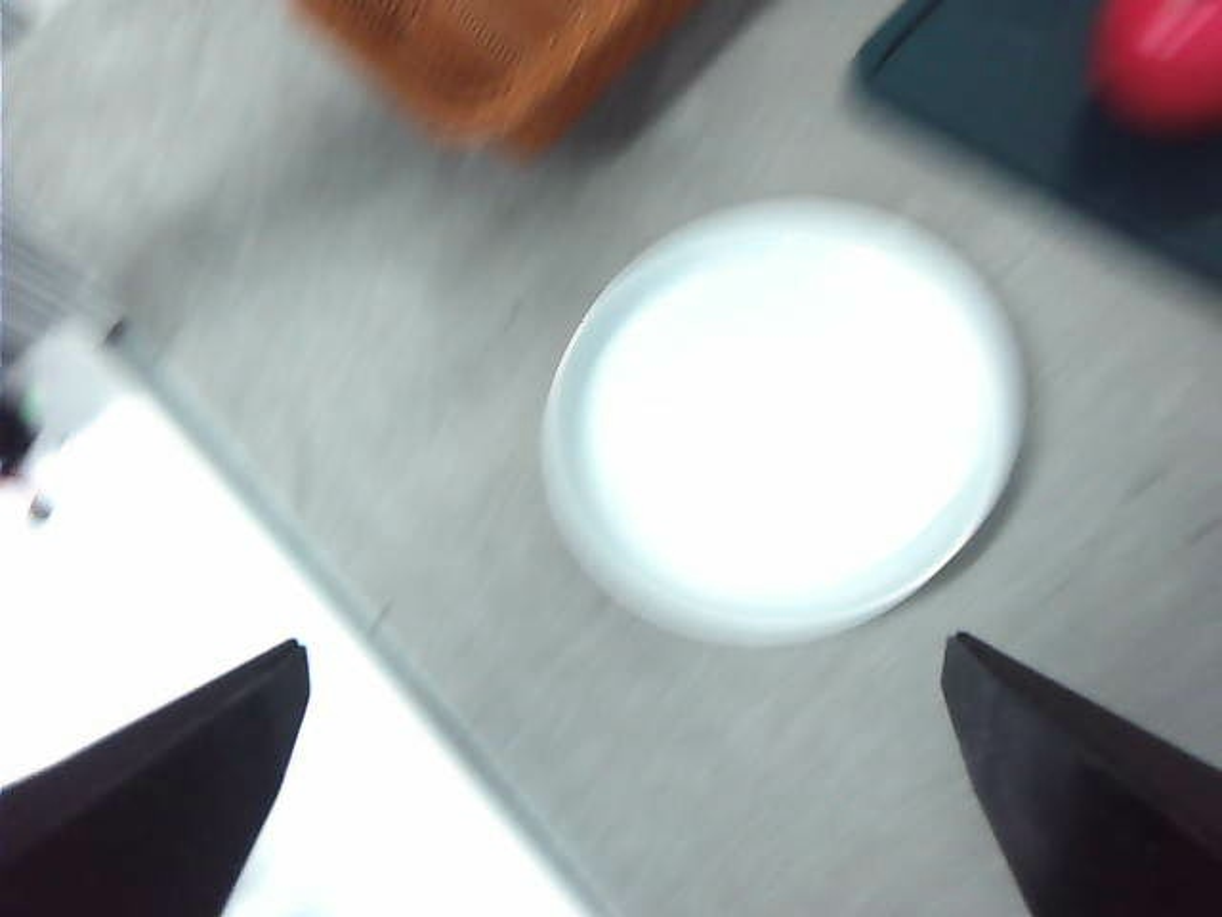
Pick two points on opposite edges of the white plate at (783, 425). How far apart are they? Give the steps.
Physical size ≈ 18.4 cm
Opposite edges: (628, 269), (933, 574)
Size in the image = √((933 - 628)² + (574 - 269)²) = 431 px
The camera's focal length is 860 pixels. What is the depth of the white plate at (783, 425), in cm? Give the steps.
Depth = focal length · physical size / size in the image = 860 · 18.4 / 431 = 36.7 cm
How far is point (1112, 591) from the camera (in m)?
0.305
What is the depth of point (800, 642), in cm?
33.1
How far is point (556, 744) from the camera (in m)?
0.346
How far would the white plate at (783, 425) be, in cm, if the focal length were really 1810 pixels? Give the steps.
Depth = focal length · physical size / size in the image = 1810 · 18.4 / 431 = 77.3 cm
